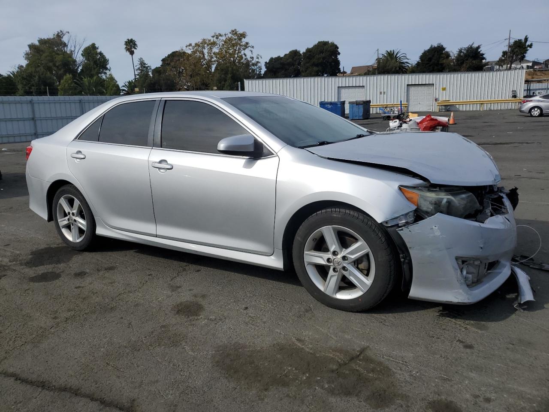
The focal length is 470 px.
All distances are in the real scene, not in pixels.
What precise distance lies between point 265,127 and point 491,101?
39.3 meters

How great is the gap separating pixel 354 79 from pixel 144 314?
133 ft

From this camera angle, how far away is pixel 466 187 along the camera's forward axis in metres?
3.20

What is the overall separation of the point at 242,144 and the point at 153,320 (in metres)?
1.43

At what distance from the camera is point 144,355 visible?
290 cm

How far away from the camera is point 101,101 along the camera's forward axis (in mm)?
25062

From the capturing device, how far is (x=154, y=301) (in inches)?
145

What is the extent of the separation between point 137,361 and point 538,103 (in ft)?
95.9

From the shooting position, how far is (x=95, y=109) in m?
4.84

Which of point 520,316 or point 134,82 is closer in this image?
point 520,316

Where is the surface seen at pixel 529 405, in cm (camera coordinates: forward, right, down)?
(228, 124, 97)

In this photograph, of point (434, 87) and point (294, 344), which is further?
point (434, 87)

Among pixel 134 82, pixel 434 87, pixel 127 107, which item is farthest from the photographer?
pixel 134 82

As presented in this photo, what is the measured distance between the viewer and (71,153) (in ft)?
15.4

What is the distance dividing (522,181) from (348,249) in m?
6.10

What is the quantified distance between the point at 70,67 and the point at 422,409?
73.4m

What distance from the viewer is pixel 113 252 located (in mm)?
4918

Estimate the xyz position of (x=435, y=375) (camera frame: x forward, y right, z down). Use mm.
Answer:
(2572, 885, 932)

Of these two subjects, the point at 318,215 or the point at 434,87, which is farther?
the point at 434,87

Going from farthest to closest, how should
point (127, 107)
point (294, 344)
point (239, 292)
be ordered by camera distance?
1. point (127, 107)
2. point (239, 292)
3. point (294, 344)

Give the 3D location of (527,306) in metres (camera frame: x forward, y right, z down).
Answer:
(3.30, 1.78, 0.71)

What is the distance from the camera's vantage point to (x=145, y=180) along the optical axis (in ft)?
13.6

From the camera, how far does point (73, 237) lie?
490 centimetres
